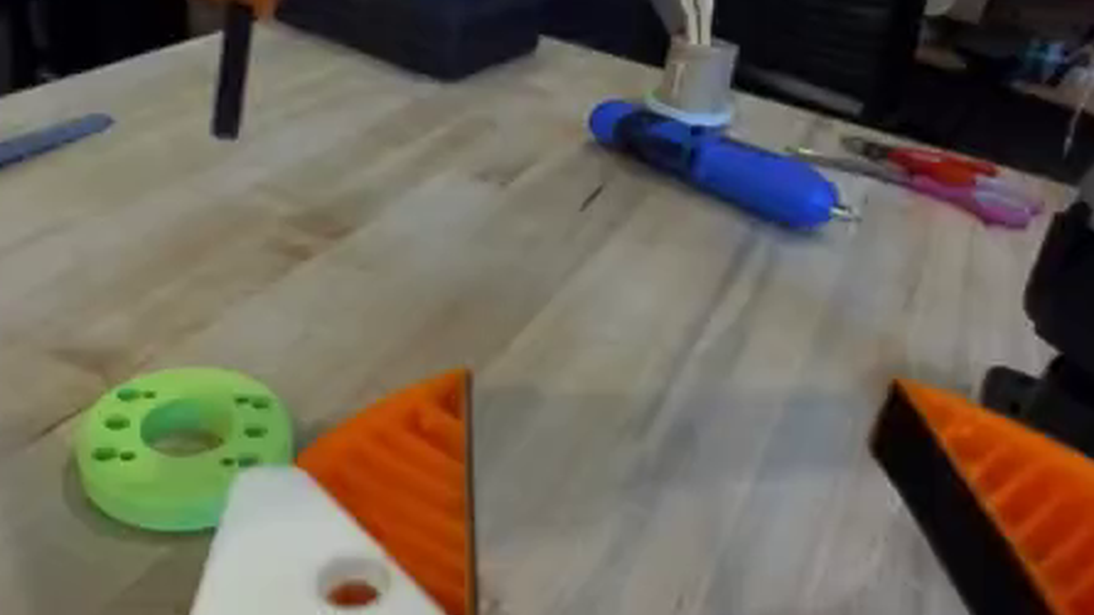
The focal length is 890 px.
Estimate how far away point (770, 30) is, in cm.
177.7
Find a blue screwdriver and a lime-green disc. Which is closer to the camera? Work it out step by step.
Blue screwdriver: pixel (773, 185), depth ≈ 64.8 cm
Lime-green disc: pixel (188, 424), depth ≈ 40.3 cm
Depths: 40.3 < 64.8
Closer to the camera: lime-green disc
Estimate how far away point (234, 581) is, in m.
0.110
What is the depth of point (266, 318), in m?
0.490
